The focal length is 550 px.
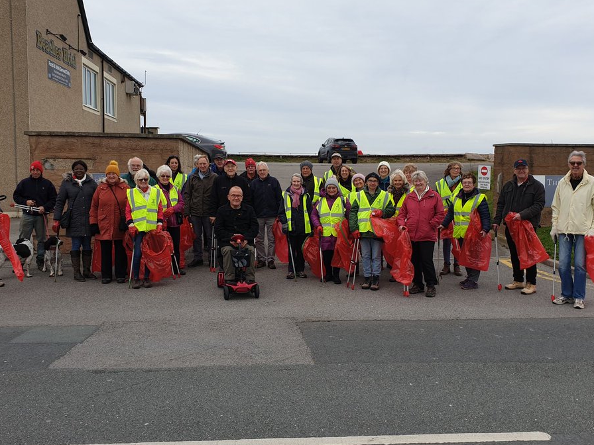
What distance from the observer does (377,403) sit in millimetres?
4504

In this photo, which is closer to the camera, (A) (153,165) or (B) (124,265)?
(B) (124,265)

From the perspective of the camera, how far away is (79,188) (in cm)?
956

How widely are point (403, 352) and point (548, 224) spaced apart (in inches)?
402

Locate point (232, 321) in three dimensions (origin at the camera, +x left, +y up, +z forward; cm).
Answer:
(82, -126, 701)

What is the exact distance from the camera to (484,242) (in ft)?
29.6

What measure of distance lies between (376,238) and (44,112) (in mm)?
14242

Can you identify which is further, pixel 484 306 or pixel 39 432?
pixel 484 306

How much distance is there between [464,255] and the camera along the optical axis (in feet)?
30.2

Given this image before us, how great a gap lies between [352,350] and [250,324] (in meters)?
1.51

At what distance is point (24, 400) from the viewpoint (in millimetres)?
4521

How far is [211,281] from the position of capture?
9476 mm

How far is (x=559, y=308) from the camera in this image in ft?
25.7

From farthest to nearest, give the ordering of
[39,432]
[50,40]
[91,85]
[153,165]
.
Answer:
[91,85], [50,40], [153,165], [39,432]

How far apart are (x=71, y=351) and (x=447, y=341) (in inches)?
161

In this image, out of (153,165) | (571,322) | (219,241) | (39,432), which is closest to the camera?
(39,432)

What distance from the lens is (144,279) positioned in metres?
9.12

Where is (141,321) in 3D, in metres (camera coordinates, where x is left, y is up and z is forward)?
(1.99, -1.27, 7.03)

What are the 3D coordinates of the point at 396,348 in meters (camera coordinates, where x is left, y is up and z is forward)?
(-1.07, -1.36, 5.95)

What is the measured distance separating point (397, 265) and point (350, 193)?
156cm

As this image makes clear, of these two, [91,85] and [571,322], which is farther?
[91,85]

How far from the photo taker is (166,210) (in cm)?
936

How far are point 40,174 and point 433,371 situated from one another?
26.0ft
